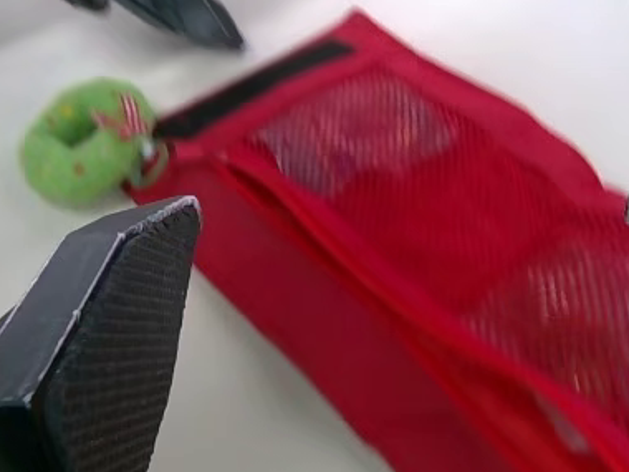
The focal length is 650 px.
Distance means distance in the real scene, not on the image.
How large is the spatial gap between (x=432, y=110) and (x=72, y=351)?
279 mm

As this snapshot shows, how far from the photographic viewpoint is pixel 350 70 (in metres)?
0.340

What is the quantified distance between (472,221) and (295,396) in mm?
108

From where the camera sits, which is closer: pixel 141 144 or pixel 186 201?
pixel 186 201

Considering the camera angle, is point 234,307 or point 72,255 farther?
point 234,307

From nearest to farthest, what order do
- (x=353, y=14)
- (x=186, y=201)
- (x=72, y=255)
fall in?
(x=72, y=255), (x=186, y=201), (x=353, y=14)

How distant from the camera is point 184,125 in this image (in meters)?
0.316

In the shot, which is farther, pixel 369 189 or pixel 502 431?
pixel 369 189

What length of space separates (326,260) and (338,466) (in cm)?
8.0

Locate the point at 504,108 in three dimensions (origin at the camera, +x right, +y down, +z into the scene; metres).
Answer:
(0.097, -0.065, 0.321)

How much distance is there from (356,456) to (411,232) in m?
0.096

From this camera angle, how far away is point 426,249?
271 millimetres

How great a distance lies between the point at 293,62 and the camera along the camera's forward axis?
347 mm

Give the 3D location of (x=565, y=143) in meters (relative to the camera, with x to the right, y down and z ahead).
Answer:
(0.123, -0.045, 0.308)

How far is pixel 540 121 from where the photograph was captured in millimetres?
318

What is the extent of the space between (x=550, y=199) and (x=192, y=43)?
214 millimetres

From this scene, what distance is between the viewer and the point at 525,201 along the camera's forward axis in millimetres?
286

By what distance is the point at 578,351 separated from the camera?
24.1cm

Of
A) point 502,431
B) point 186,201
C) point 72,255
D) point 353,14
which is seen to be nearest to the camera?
point 72,255

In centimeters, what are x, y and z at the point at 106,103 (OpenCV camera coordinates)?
(-9.5, -6.1, 29.5)

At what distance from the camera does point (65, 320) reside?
65 millimetres

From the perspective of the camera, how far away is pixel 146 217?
86 mm

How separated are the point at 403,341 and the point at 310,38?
0.633 ft
